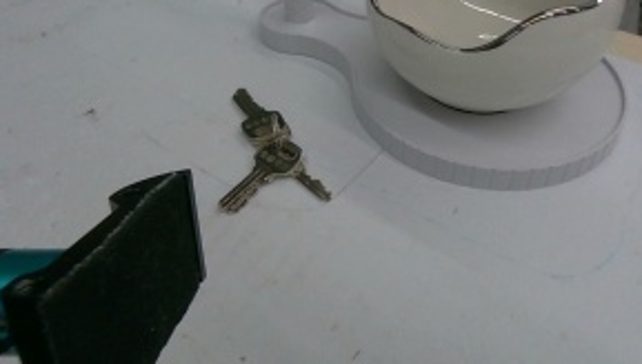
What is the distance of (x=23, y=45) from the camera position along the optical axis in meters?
0.366

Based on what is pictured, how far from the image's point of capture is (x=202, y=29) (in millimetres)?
368

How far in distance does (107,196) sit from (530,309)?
21.3cm

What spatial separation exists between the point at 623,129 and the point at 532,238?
108 millimetres

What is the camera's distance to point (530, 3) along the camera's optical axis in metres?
0.276

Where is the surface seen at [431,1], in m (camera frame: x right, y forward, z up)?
(0.069, 0.289, 0.112)

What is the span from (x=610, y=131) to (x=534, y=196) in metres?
0.061

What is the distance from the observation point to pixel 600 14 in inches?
7.84

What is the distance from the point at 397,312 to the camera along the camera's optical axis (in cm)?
20.4

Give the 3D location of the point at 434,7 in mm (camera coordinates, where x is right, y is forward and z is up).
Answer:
(71, 291, 109)

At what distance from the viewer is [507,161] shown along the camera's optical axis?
240 mm

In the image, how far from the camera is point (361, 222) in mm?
237

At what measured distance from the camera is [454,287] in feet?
0.686

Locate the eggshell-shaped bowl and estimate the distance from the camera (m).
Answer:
(496,3), 0.287 m

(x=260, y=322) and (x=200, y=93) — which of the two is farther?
(x=200, y=93)

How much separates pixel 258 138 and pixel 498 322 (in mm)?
158

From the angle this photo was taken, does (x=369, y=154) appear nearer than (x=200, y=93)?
Yes

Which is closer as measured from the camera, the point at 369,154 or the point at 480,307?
the point at 480,307
